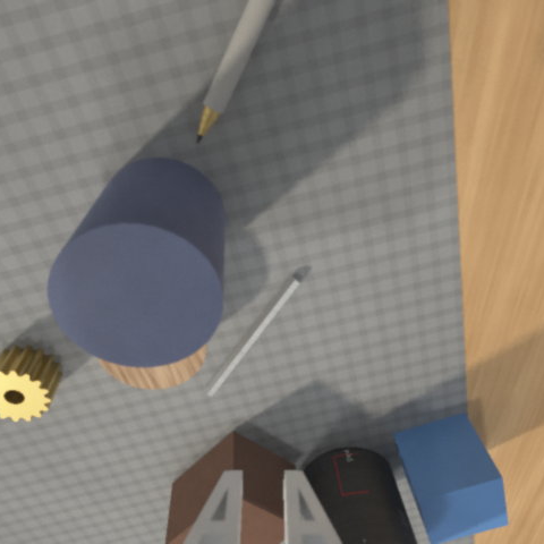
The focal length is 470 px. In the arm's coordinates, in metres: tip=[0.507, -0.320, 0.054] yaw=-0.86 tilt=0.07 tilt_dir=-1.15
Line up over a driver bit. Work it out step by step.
Driver bit: pixel (254, 334)
Spot straight below the gripper: (250, 286)
Gap right in the picture ≈ 0.001 m
Gap up in the picture ≈ -0.022 m
Picture right, in the arm's axes = (cos(yaw), sin(yaw)) = (cos(-0.86), sin(-0.86)) = (0.652, -0.758)
Picture up, in the arm's axes = (-sin(yaw), cos(yaw)) = (0.758, 0.652)
Move = gap right * picture right + gap up * picture up = 0.001 * (0.652, -0.758) + (-0.022) * (0.758, 0.652) = (-0.016, -0.015) m
Target = tip + move = (0.507, -0.320) + (-0.016, -0.015) = (0.491, -0.335) m
Distance to move = sqrt((-0.016)^2 + (-0.015)^2) = 0.022 m
Lined up to begin with (within 0.02 m)? 0.022 >= 0.02, so no
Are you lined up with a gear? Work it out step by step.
Gear: pixel (24, 377)
Spot straight below the gripper: (250, 286)
Gap right in the picture ≈ -0.093 m
Gap up in the picture ≈ -0.030 m
Picture right, in the arm's axes = (cos(yaw), sin(yaw)) = (cos(-0.86), sin(-0.86)) = (0.652, -0.758)
Picture up, in the arm's axes = (-sin(yaw), cos(yaw)) = (0.758, 0.652)
Move = gap right * picture right + gap up * picture up = -0.093 * (0.652, -0.758) + (-0.030) * (0.758, 0.652) = (-0.083, 0.051) m
Target = tip + move = (0.507, -0.320) + (-0.083, 0.051) = (0.424, -0.269) m
Distance to move = sqrt((-0.083)^2 + 0.051^2) = 0.097 m
Lined up (within 0.02 m)? 0.097 >= 0.02, so no
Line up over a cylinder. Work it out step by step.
Cylinder: pixel (144, 266)
Spot straight below the gripper: (250, 286)
Gap right in the picture ≈ -0.030 m
Gap up in the picture ≈ 0.043 m
Picture right, in the arm's axes = (cos(yaw), sin(yaw)) = (cos(-0.86), sin(-0.86)) = (0.652, -0.758)
Picture up, in the arm's axes = (-sin(yaw), cos(yaw)) = (0.758, 0.652)
Move = gap right * picture right + gap up * picture up = -0.030 * (0.652, -0.758) + 0.043 * (0.758, 0.652) = (0.013, 0.051) m
Target = tip + move = (0.507, -0.320) + (0.013, 0.051) = (0.520, -0.269) m
Distance to move = sqrt(0.013^2 + 0.051^2) = 0.053 m
Lined up to begin with (within 0.02 m)? 0.053 >= 0.02, so no
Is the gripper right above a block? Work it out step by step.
Block: pixel (255, 491)
Spot straight below the gripper: (250, 286)
Gap right in the picture ≈ 0.001 m
Gap up in the picture ≈ -0.094 m
Picture right, in the arm's axes = (cos(yaw), sin(yaw)) = (cos(-0.86), sin(-0.86)) = (0.652, -0.758)
Picture up, in the arm's axes = (-sin(yaw), cos(yaw)) = (0.758, 0.652)
Move = gap right * picture right + gap up * picture up = 0.001 * (0.652, -0.758) + (-0.094) * (0.758, 0.652) = (-0.071, -0.062) m
Target = tip + move = (0.507, -0.320) + (-0.071, -0.062) = (0.436, -0.382) m
Distance to move = sqrt((-0.071)^2 + (-0.062)^2) = 0.094 m
Lined up (within 0.02 m)? 0.094 >= 0.02, so no
